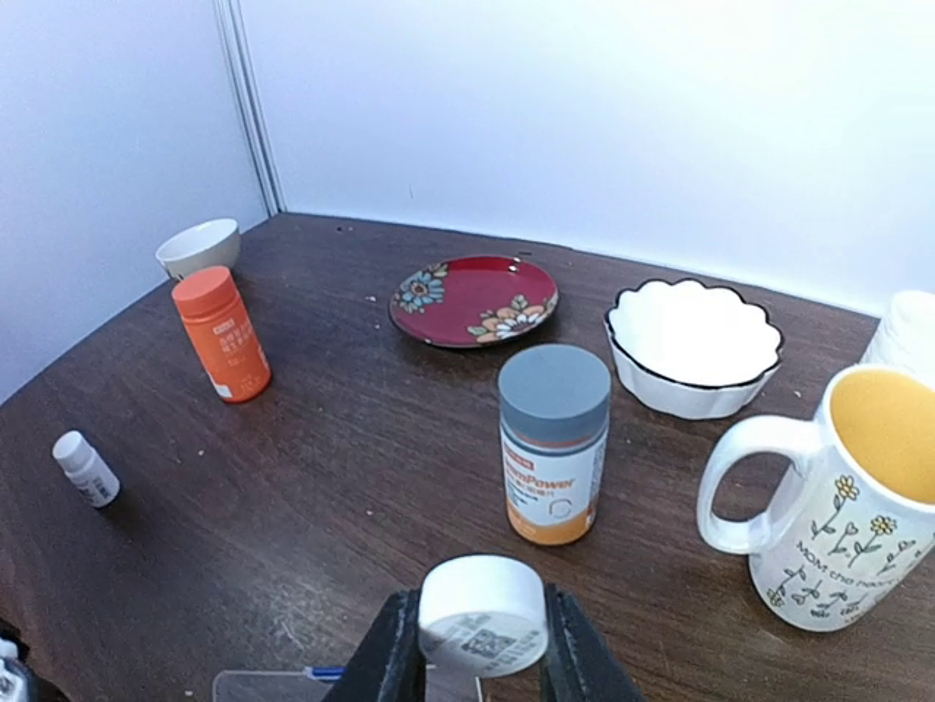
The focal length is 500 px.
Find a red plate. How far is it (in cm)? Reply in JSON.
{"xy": [478, 300], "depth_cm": 47.3}
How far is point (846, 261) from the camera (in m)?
0.419
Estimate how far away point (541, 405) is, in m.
0.210
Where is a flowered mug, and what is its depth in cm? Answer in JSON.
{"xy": [845, 527], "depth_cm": 15.2}
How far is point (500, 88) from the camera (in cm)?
51.9
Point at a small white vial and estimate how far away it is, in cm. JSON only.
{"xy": [82, 464], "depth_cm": 28.2}
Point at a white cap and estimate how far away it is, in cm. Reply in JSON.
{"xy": [482, 606], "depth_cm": 7.4}
